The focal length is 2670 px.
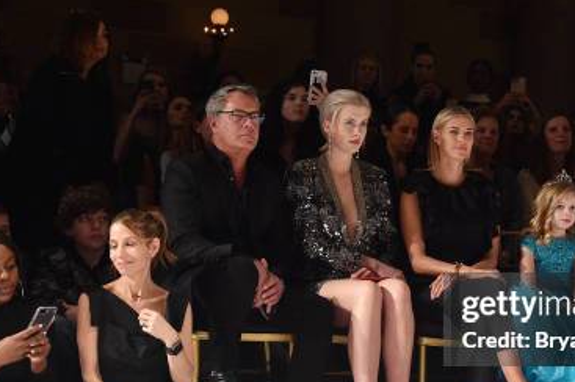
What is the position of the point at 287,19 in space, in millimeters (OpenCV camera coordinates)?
(0, -1032, 16046)

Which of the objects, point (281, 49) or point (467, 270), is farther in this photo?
point (281, 49)

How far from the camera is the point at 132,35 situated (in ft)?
49.5

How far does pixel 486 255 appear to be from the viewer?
920 centimetres

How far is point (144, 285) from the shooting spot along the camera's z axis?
8012 mm

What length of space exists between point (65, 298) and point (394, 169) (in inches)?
83.2

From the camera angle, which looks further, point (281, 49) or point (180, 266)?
point (281, 49)

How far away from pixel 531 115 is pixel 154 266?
3964 mm

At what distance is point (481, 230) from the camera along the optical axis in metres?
9.15

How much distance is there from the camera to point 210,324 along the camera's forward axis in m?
8.36

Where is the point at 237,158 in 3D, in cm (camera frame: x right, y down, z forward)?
(-17, -11, 883)

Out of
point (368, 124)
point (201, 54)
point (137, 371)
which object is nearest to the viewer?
point (137, 371)

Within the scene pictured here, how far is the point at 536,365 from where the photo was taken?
8400mm

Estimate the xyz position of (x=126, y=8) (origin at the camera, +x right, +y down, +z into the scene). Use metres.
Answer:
(-0.91, -1.03, 15.09)

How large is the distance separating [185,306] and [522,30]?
9351 mm

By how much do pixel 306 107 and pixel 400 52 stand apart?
6457 mm

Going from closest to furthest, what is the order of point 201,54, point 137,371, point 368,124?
1. point 137,371
2. point 368,124
3. point 201,54

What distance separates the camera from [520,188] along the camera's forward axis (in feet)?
33.4

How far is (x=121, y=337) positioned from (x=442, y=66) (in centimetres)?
940

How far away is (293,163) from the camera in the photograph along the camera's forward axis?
9.05m

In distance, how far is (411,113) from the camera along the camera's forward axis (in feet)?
34.2

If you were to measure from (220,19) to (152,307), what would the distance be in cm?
765

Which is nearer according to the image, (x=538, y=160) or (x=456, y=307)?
(x=456, y=307)
